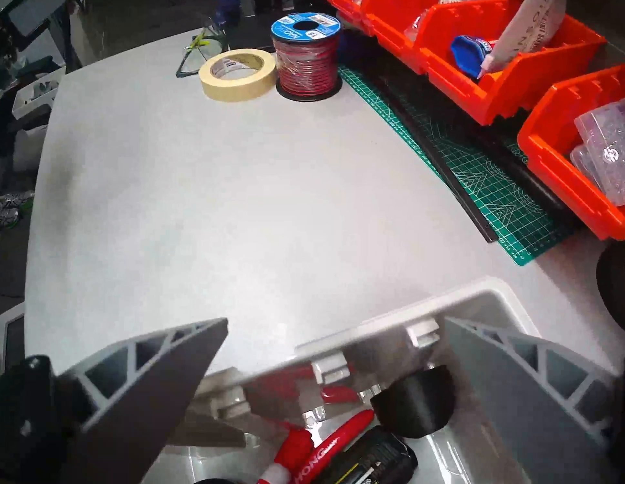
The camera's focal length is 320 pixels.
Relative to the camera, the point at (225, 85) sits at a depth of 0.423 m.
Of the two, the point at (242, 395) and the point at (485, 212), the farther is the point at (485, 212).
The distance between the lens and the point at (459, 131) is 0.379 m.
The Euclidean distance from the point at (459, 131) to the point at (310, 280) measures 0.276 m.
The point at (310, 280) lies at roughly 0.282 m from the camera.
The estimated distance from the point at (500, 299) to the point at (242, 395) is 0.121 m.
The distance from the point at (225, 85) to the point at (485, 212) is 0.372 m.
The depth at the point at (624, 272) is 0.234 m.
